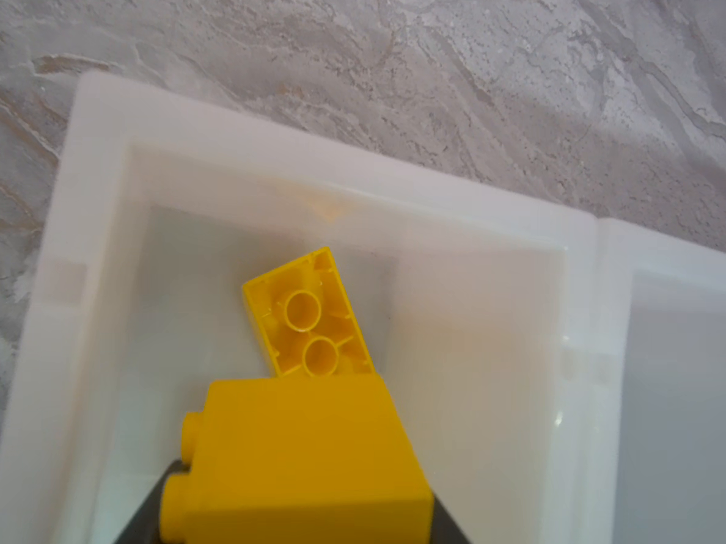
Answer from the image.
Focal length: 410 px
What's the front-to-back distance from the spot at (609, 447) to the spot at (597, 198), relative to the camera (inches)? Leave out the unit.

4.6

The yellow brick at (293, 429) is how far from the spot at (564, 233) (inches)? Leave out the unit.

3.1

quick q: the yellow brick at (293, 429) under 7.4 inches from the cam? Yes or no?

yes

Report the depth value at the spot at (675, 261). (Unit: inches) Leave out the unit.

4.9

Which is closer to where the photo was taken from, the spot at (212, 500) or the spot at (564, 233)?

spot at (212, 500)

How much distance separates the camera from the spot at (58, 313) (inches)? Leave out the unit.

2.4

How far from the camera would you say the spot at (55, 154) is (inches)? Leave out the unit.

4.8

